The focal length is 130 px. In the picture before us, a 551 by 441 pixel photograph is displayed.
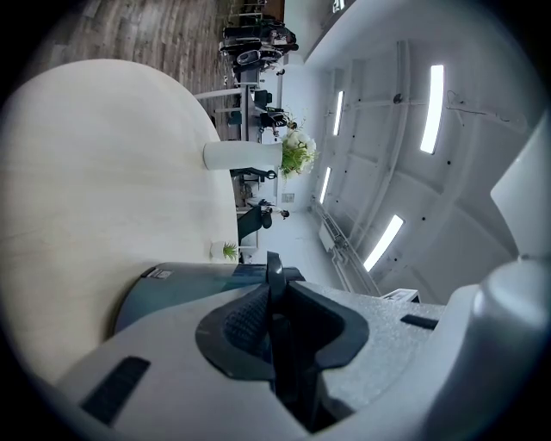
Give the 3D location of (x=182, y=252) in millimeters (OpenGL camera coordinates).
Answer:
(-201, -73, -240)

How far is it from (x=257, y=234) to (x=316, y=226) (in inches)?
115.45

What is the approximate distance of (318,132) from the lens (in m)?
4.09

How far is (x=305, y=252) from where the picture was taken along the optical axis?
413.6 cm

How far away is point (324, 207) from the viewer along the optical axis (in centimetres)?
460.9

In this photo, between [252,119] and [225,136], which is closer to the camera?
[252,119]

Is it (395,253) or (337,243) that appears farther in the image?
(337,243)

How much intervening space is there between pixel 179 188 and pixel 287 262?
3.84m

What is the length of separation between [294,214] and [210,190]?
18.377 ft

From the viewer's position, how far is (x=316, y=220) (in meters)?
5.53

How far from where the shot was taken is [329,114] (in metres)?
3.63

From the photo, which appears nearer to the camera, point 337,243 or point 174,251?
point 174,251

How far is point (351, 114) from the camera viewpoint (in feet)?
9.44

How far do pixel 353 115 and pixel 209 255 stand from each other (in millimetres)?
4642

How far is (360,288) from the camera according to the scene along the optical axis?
290.6 centimetres

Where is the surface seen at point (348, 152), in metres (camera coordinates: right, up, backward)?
(2.206, 2.040, -3.452)

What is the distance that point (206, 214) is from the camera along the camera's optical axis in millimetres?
371
